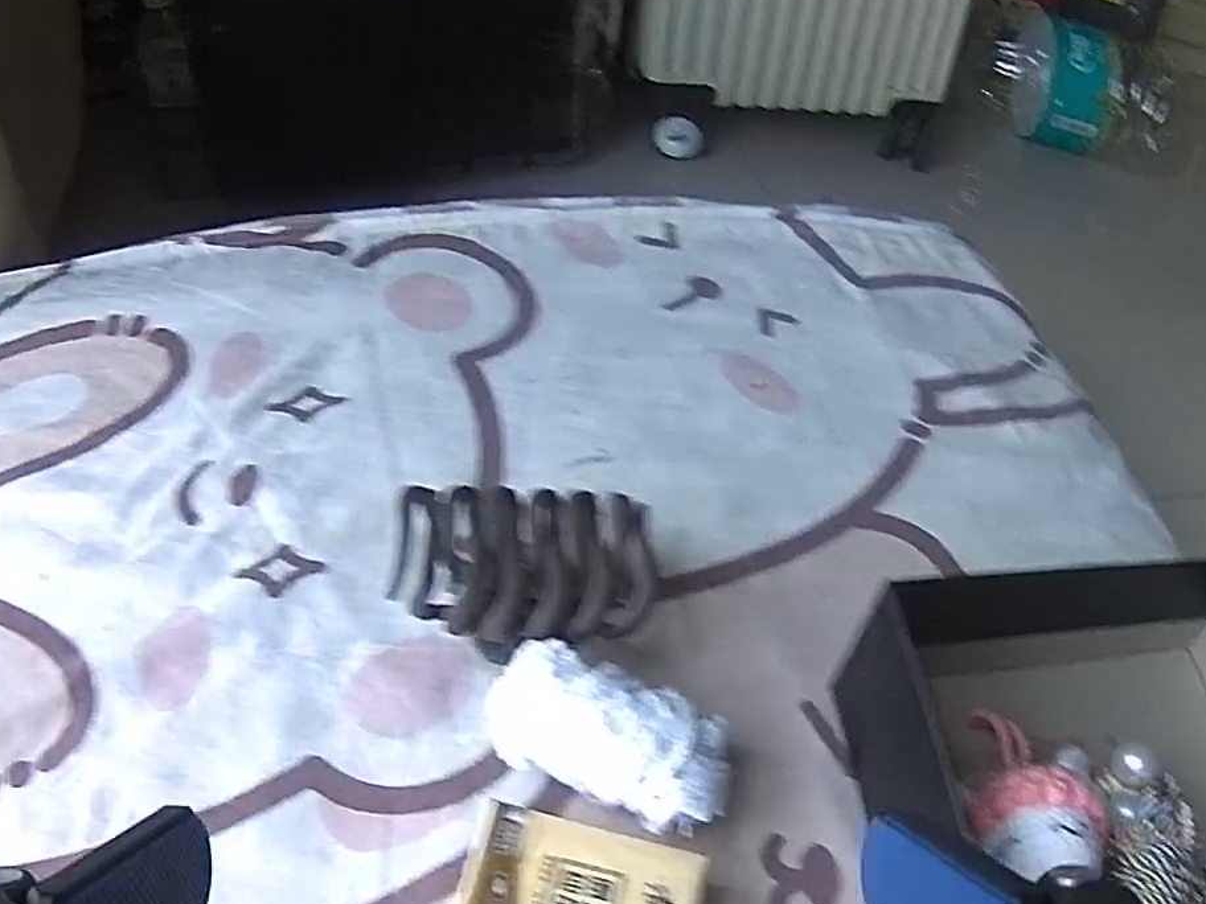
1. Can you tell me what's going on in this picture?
A gripper's view shows a cartoon-animal cloth with a dark ribbed object, a shiny white bundle and a yellowish package on it, beside an open dark box holding small trinkets, with a ribbed heater on the floor behind.
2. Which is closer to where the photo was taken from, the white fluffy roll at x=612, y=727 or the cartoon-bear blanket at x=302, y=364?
the white fluffy roll
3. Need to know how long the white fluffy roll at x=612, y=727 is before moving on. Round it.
0.09 m
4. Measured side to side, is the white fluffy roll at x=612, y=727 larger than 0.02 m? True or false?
true
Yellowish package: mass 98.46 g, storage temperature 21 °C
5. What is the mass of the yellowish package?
98.46 g
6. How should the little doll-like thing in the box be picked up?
Gently, around its body
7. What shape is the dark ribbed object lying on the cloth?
It is a row of curved, parallel ridges, a bit like a coil or spring.
